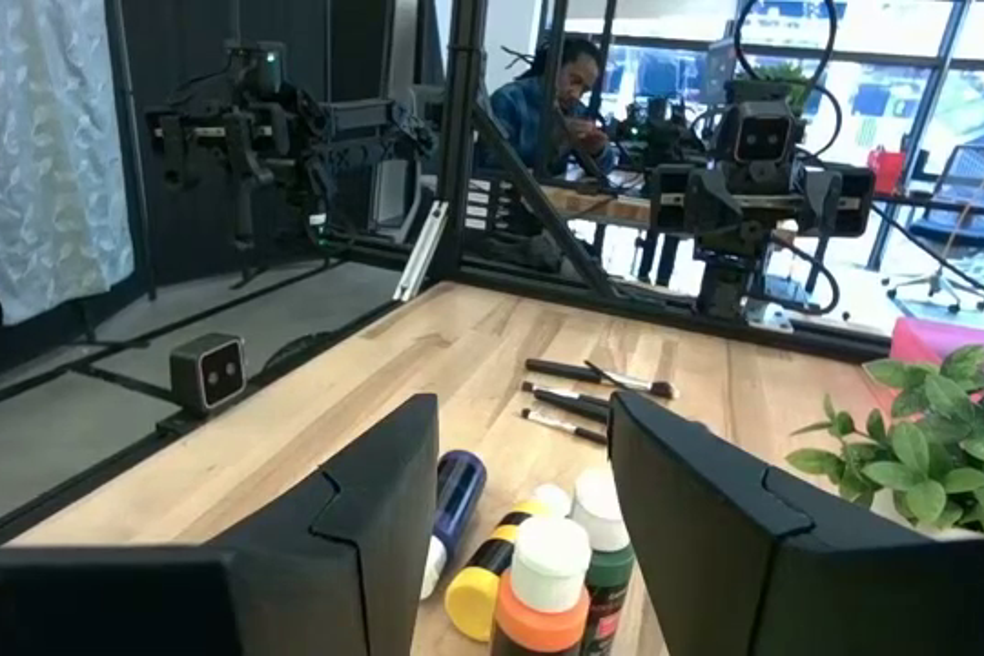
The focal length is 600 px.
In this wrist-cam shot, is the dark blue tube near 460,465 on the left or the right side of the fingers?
left

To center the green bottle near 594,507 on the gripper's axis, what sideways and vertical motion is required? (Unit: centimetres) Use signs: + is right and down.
[3.5, 9.2]

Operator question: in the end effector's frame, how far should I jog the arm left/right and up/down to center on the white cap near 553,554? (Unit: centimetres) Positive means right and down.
[1.5, 8.7]

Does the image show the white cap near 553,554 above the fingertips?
nope

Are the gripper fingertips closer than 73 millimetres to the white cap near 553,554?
nope

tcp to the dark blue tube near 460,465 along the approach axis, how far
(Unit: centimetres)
21.3

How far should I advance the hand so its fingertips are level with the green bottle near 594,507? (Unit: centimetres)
9.6

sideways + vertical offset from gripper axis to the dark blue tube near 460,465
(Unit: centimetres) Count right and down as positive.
[-2.1, 15.0]

